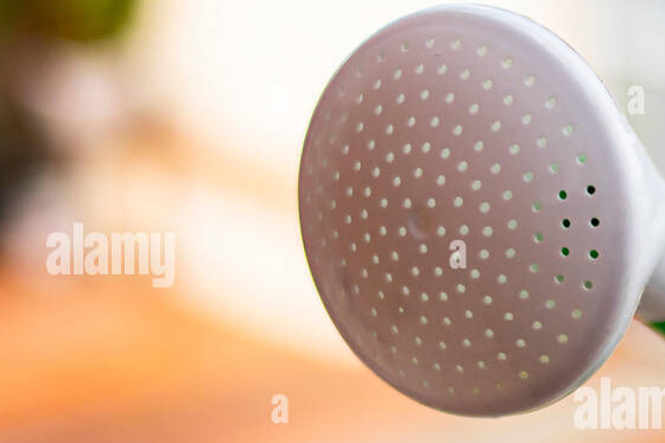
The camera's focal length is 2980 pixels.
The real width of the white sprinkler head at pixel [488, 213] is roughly 10.8 centimeters.
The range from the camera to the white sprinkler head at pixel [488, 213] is 90.1 centimeters.
